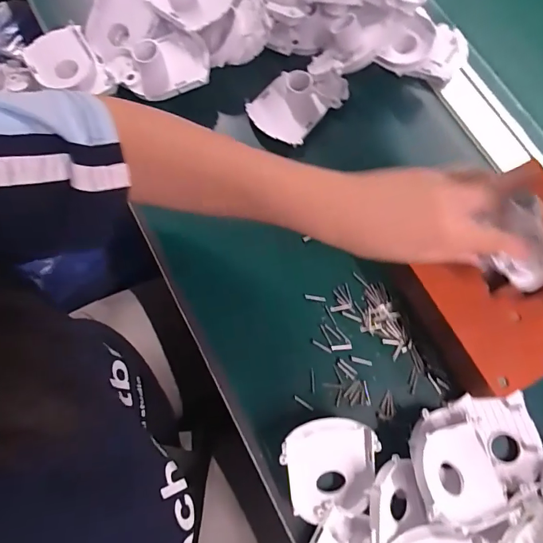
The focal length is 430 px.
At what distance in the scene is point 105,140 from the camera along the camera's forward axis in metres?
0.30

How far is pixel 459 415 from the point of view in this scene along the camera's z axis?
0.35 m

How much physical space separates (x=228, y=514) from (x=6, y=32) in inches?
29.63

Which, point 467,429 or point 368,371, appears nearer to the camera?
point 467,429

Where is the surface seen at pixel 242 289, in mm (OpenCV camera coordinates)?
(-27, 17, 400)

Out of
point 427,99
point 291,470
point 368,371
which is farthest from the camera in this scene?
point 427,99

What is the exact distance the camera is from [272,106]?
17.77 inches

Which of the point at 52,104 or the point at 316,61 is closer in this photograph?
the point at 52,104

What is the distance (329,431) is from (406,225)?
0.17 meters

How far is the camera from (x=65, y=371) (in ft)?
0.83

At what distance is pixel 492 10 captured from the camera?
1265mm

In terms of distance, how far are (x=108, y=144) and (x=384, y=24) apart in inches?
12.46

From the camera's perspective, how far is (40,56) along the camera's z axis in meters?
0.45

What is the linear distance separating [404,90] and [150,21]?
0.28m

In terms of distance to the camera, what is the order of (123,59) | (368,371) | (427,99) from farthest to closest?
(427,99), (123,59), (368,371)

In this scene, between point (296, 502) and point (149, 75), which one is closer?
point (296, 502)

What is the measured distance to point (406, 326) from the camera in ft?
1.29

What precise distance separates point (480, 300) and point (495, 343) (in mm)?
34

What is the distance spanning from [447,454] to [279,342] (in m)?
0.16

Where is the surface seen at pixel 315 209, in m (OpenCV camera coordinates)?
(0.031, -0.042, 0.295)

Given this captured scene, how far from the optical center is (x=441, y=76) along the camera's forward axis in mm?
460

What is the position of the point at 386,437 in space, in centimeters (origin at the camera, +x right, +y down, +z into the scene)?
(9.6, 14.0, 36.0)

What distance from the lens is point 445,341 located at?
15.19 inches
